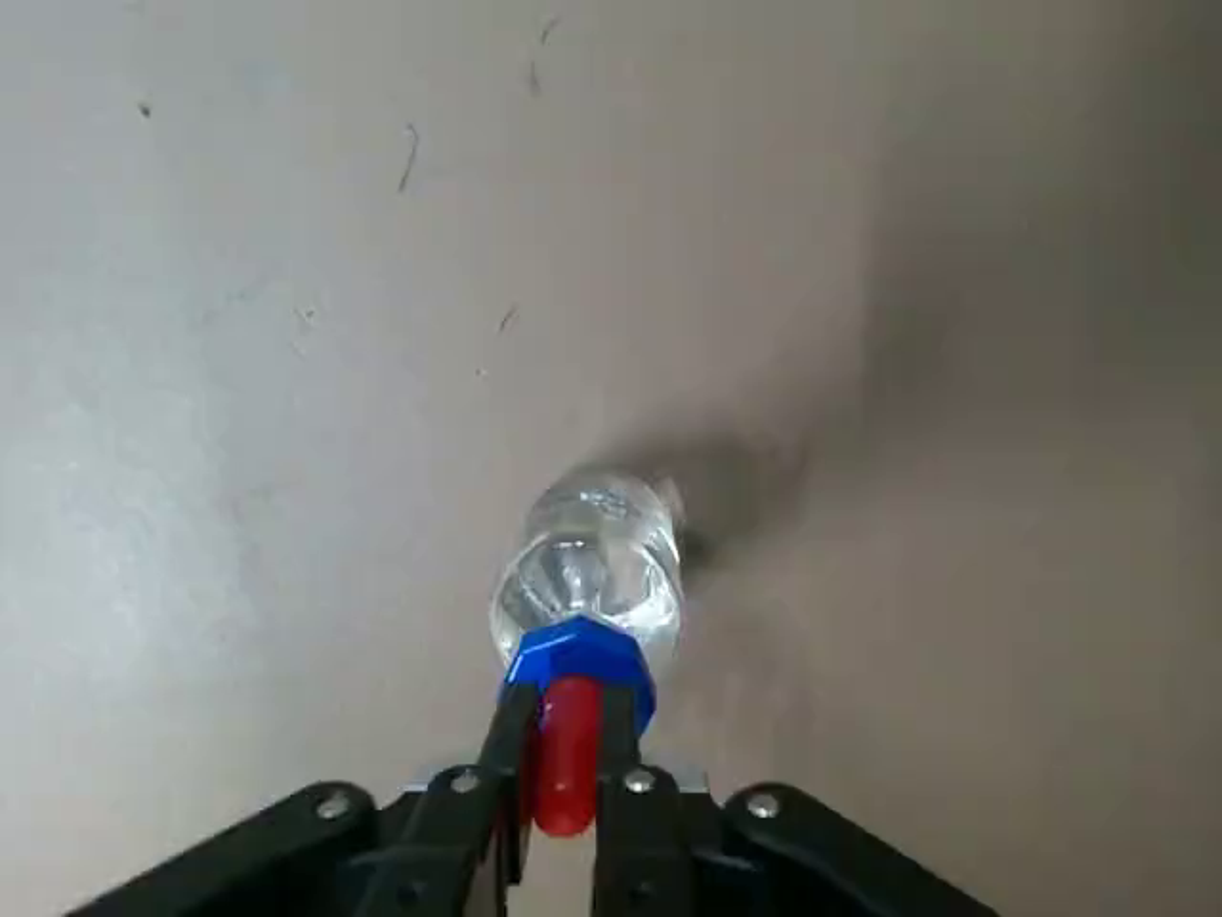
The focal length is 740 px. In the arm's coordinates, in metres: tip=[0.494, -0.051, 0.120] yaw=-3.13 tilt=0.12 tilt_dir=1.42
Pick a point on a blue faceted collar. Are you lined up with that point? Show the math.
Blue faceted collar: pixel (583, 654)
Where the gripper would land: (572, 720)
Gap right in the image ~ 0.002 m
Gap up in the image ~ 0.009 m
Image right, in the arm's axes = (cos(yaw), sin(yaw)) = (cos(-3.13), sin(-3.13)) = (-1.000, -0.012)
Image up, in the arm's axes = (-sin(yaw), cos(yaw)) = (0.012, -1.000)
Move = gap right * image right + gap up * image up = 0.002 * (-1.000, -0.012) + 0.009 * (0.012, -1.000) = (-0.002, -0.009) m
New position = tip + move = (0.494, -0.051) + (-0.002, -0.009) = (0.492, -0.060) m
Distance to move = sqrt((-0.002)**2 + (-0.009)**2) = 0.009 m
Lined up (within 0.02 m)? 0.009 < 0.02, so yes
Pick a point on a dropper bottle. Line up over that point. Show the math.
Dropper bottle: pixel (592, 564)
Where the gripper would land: (572, 720)
Gap right in the image ~ 0.002 m
Gap up in the image ~ 0.013 m
Image right, in the arm's axes = (cos(yaw), sin(yaw)) = (cos(-3.13), sin(-3.13)) = (-1.000, -0.012)
Image up, in the arm's axes = (-sin(yaw), cos(yaw)) = (0.012, -1.000)
Move = gap right * image right + gap up * image up = 0.002 * (-1.000, -0.012) + 0.013 * (0.012, -1.000) = (-0.002, -0.013) m
New position = tip + move = (0.494, -0.051) + (-0.002, -0.013) = (0.492, -0.064) m
Distance to move = sqrt((-0.002)**2 + (-0.013)**2) = 0.013 m
Lined up before moving (within 0.02 m)? 0.013 < 0.02, so yes
